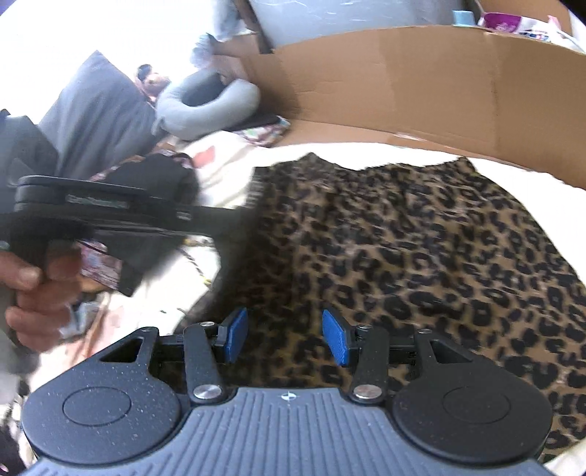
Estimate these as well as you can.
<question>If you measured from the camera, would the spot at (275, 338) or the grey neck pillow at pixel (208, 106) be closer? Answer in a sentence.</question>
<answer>It's the spot at (275, 338).</answer>
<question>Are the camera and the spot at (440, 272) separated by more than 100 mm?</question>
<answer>Yes.</answer>
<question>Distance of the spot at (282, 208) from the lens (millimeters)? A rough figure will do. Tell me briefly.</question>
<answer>Looks like 392 mm.</answer>
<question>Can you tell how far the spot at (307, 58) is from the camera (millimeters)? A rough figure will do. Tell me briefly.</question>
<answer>Looks like 527 mm.</answer>
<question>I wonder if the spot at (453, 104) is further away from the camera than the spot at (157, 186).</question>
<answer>No.</answer>
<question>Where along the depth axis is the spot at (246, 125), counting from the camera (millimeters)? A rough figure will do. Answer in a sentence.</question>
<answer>The depth is 654 mm.</answer>
